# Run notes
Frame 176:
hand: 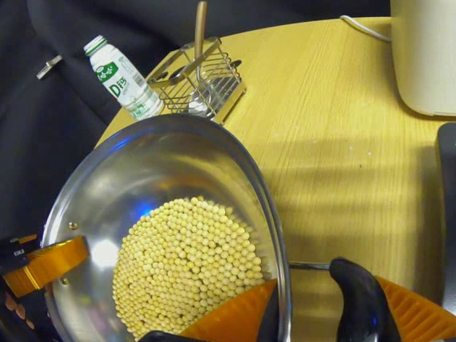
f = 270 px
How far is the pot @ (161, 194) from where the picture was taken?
Roughly 25.1 centimetres.
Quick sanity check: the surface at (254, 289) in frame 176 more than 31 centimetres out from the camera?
No.
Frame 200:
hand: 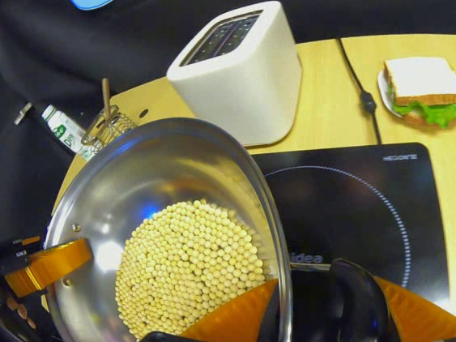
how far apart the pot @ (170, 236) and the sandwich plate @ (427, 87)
Roughly 34.2 centimetres.
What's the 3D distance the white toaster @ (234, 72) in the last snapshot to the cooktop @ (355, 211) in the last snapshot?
Roughly 20.0 centimetres.
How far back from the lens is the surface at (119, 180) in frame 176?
Roughly 24.9 centimetres.
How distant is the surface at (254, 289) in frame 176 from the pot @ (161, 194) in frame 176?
Roughly 15.2 centimetres.
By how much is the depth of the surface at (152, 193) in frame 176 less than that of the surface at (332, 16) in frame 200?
26.4 centimetres.
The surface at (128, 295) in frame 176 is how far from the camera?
Roughly 21.8 centimetres.
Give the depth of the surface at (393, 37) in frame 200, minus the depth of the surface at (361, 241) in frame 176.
20.9 centimetres.
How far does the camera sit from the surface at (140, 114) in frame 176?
Roughly 43.1 centimetres.
